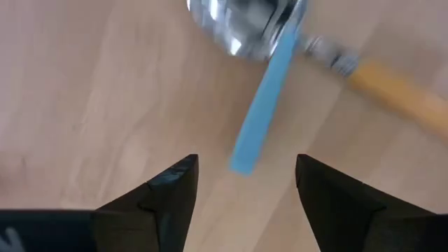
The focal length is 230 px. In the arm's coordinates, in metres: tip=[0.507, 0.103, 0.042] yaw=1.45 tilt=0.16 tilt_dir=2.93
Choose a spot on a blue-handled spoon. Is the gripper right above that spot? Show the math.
Blue-handled spoon: at (262, 105)
Spot straight below the gripper: (242, 151)
Error right in the picture ≈ 0.011 m
Error up in the picture ≈ 0.027 m
Picture right, in the arm's axes = (cos(yaw), sin(yaw)) = (cos(1.45), sin(1.45)) = (0.121, 0.993)
Picture up, in the arm's axes = (-sin(yaw), cos(yaw)) = (-0.993, 0.121)
Move = error right · picture right + error up · picture up = 0.011 · (0.121, 0.993) + 0.027 · (-0.993, 0.121) = (-0.025, 0.014) m
New position = tip + move = (0.507, 0.103) + (-0.025, 0.014) = (0.482, 0.117) m
Length of the move = √((-0.025)² + 0.014²) = 0.029 m
Lined up (within 0.02 m)? 0.029 ≥ 0.02, so no
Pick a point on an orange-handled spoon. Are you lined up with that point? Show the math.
Orange-handled spoon: at (406, 99)
Spot straight below the gripper: (242, 151)
Error right in the picture ≈ 0.097 m
Error up in the picture ≈ 0.031 m
Picture right, in the arm's axes = (cos(yaw), sin(yaw)) = (cos(1.45), sin(1.45)) = (0.121, 0.993)
Picture up, in the arm's axes = (-sin(yaw), cos(yaw)) = (-0.993, 0.121)
Move = error right · picture right + error up · picture up = 0.097 · (0.121, 0.993) + 0.031 · (-0.993, 0.121) = (-0.019, 0.100) m
New position = tip + move = (0.507, 0.103) + (-0.019, 0.100) = (0.488, 0.203) m
Length of the move = √((-0.019)² + 0.100²) = 0.102 m
Lined up (within 0.02 m)? 0.102 ≥ 0.02, so no
